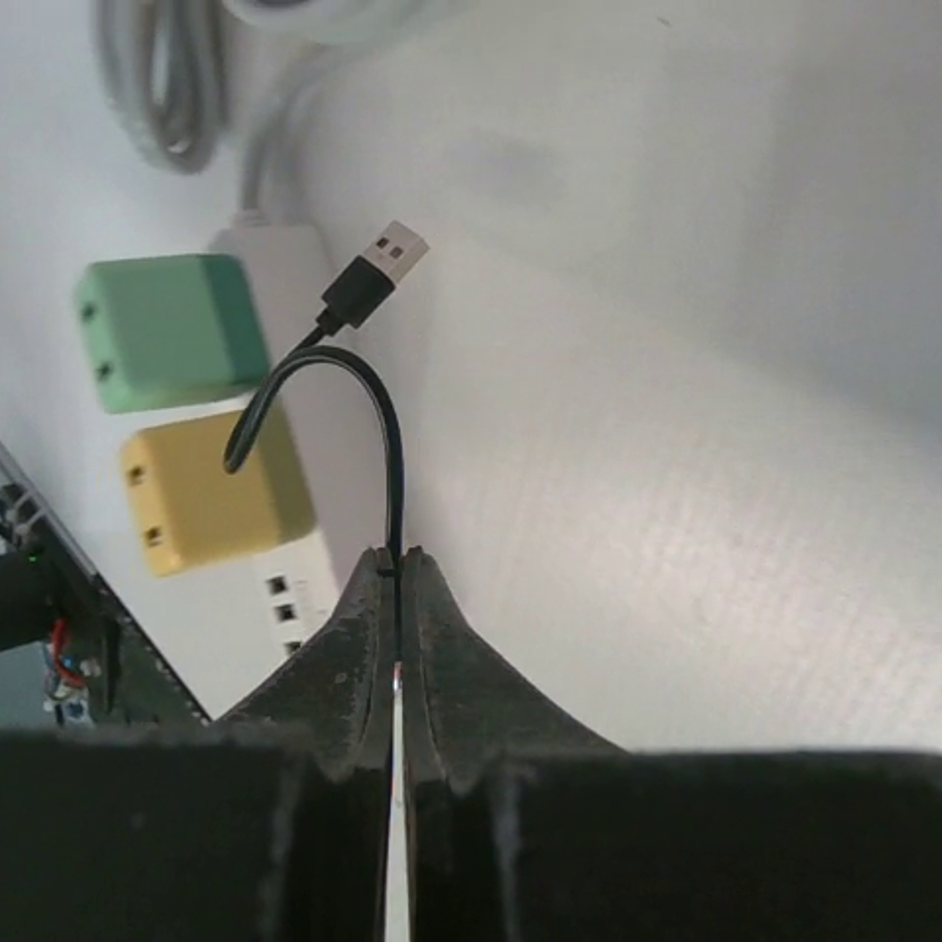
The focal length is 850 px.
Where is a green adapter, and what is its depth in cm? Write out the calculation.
Location: (167, 314)
Endpoints: (85, 341), (256, 317)
Apparent size = sqrt((256 - 85)^2 + (341 - 317)^2) = 173 px
True size: about 4.9 cm
Distance = focal length * true size / apparent size = 850 * 4.9 / 173 = 24.1 cm
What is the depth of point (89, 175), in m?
0.41
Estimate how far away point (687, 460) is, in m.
0.18
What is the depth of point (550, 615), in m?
0.23
